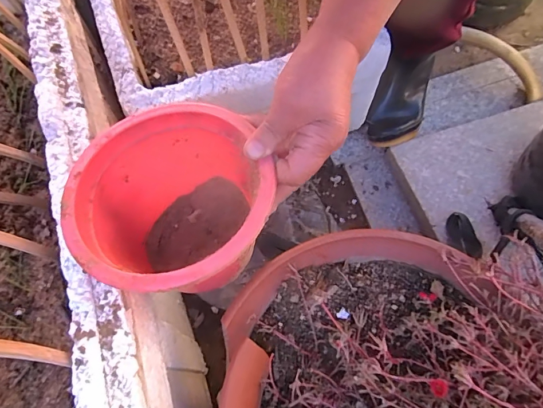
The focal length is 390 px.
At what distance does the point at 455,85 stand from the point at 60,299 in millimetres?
777

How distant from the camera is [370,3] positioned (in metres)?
0.291

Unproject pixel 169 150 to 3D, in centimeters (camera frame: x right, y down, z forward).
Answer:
(-10.1, -5.2, 38.4)

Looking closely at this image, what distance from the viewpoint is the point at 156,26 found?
23.53 inches

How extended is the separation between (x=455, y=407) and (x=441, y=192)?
0.395 m

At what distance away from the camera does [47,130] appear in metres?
0.368

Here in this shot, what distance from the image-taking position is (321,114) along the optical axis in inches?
11.48

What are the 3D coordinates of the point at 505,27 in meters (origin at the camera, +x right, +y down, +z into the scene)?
(0.519, -0.392, 0.860)

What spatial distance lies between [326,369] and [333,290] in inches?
3.13

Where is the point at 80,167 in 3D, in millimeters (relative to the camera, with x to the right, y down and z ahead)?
(-163, -32, 332)

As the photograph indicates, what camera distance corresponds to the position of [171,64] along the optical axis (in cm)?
56.4

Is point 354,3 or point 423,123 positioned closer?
point 354,3

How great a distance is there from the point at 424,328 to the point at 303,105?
0.231 m

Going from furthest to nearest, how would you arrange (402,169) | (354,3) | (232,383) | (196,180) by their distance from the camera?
1. (402,169)
2. (196,180)
3. (232,383)
4. (354,3)

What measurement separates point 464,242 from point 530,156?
0.164m

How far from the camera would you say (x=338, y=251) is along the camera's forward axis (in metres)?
0.418

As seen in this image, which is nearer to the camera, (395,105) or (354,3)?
(354,3)

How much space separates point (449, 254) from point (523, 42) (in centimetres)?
68.4

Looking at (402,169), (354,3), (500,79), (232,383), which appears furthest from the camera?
(500,79)

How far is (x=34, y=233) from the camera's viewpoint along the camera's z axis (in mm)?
377

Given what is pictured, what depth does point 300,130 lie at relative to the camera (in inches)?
11.94

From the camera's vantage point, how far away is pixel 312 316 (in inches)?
16.20

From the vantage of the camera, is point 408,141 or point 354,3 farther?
point 408,141
